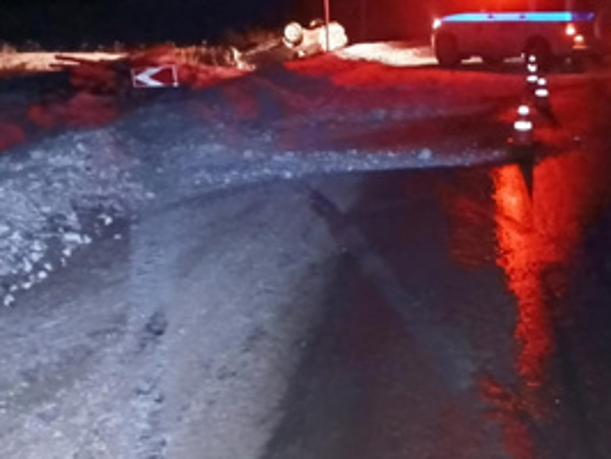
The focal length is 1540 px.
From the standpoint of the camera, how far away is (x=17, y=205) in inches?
573

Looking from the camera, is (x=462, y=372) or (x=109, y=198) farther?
(x=109, y=198)

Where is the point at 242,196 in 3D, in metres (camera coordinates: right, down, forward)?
(-0.68, -0.36, 16.71)

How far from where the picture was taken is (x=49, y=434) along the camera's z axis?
8.27m

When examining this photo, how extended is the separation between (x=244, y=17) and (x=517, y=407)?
196 feet

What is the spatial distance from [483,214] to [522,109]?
5.59 metres

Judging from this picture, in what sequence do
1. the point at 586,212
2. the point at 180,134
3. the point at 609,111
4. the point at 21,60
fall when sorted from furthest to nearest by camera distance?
the point at 21,60 → the point at 609,111 → the point at 180,134 → the point at 586,212

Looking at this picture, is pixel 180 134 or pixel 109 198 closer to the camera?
pixel 109 198

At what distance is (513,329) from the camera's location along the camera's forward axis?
409 inches

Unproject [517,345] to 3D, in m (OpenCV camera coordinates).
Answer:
(1.37, 0.75, 9.93)

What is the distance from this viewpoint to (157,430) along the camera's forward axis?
8310mm

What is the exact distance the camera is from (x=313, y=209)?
618 inches

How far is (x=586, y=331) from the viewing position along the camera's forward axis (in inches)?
405

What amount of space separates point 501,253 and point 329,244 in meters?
1.59

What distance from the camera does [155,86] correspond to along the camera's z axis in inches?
977

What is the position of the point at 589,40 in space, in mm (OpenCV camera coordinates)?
(6617, -4426, 35589)

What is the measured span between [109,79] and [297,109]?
348 centimetres

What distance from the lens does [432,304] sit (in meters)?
11.2

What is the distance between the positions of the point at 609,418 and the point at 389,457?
133 centimetres

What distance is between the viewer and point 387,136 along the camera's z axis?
2234 centimetres

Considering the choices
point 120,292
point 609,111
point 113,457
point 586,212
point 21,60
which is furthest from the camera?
point 21,60

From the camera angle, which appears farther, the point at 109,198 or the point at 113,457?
the point at 109,198

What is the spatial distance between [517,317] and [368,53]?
32.4 m
